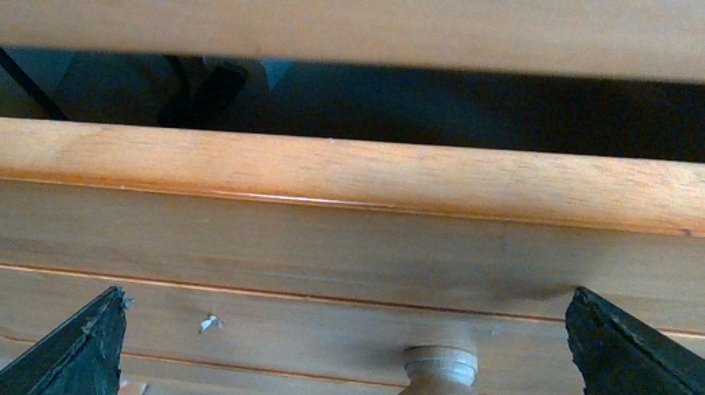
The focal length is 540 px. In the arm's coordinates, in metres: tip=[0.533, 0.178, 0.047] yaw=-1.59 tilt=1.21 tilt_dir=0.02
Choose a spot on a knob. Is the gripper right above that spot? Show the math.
Knob: at (441, 394)
Spot straight below the gripper: (333, 299)
Gap right in the picture ≈ 0.021 m
Gap up in the picture ≈ -0.009 m
Picture right, in the arm's axes = (cos(yaw), sin(yaw)) = (cos(-1.59), sin(-1.59)) = (-0.019, -1.000)
Picture up, in the arm's axes = (-sin(yaw), cos(yaw)) = (1.000, -0.019)
Move = gap right × picture right + gap up × picture up = 0.021 × (-0.019, -1.000) + (-0.009) × (1.000, -0.019) = (-0.009, -0.021) m
New position = tip + move = (0.533, 0.178) + (-0.009, -0.021) = (0.524, 0.157) m
Distance to move = √((-0.009)² + (-0.021)²) = 0.023 m
Lined up (within 0.02 m)? 0.023 ≥ 0.02, so no
